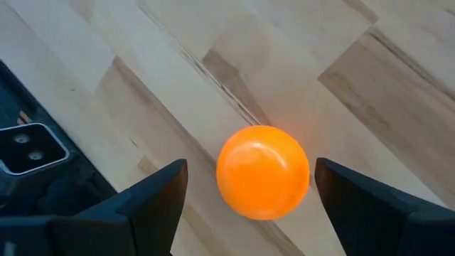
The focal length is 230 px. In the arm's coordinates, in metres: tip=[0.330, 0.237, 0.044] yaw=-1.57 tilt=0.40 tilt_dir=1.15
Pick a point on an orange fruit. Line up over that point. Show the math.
Orange fruit: at (263, 171)
Where the gripper would land: (252, 168)
Gap right in the image ≈ 0.005 m
Gap up in the image ≈ 0.000 m
Image right, in the arm's axes = (cos(yaw), sin(yaw)) = (cos(-1.57), sin(-1.57)) = (0.001, -1.000)
Image up, in the arm's axes = (-sin(yaw), cos(yaw)) = (1.000, 0.001)
Move = gap right * image right + gap up * image up = 0.005 * (0.001, -1.000) + 0.000 * (1.000, 0.001) = (0.000, -0.005) m
New position = tip + move = (0.330, 0.237) + (0.000, -0.005) = (0.330, 0.232) m
Length of the move = sqrt(0.000^2 + (-0.005)^2) = 0.005 m
Lined up to begin with (within 0.02 m)? 0.005 < 0.02, so yes
